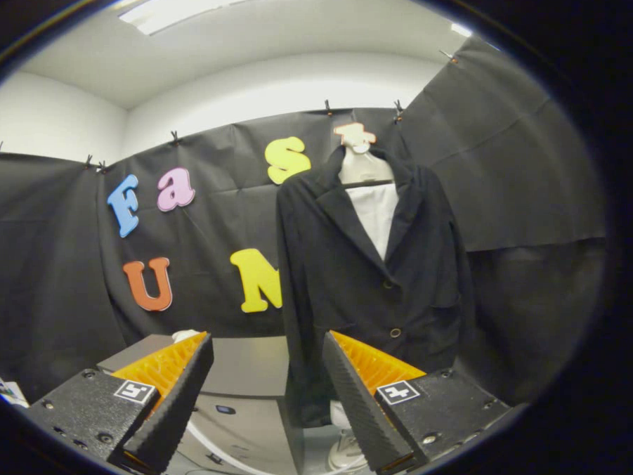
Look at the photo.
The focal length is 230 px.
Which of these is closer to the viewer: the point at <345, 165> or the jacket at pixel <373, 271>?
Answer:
The jacket at pixel <373, 271>.
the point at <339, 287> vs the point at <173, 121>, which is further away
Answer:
The point at <173, 121>.
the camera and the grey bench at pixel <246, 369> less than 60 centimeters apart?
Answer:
Yes.
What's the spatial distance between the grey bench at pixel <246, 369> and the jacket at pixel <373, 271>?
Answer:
About 38.7 centimeters.
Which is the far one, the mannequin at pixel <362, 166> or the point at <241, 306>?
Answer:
The point at <241, 306>.
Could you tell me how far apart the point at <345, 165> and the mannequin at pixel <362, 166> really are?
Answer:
About 4.3 centimeters.
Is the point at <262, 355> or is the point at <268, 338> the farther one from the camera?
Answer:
The point at <268, 338>.
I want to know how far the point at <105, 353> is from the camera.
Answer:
About 61.5 centimeters.
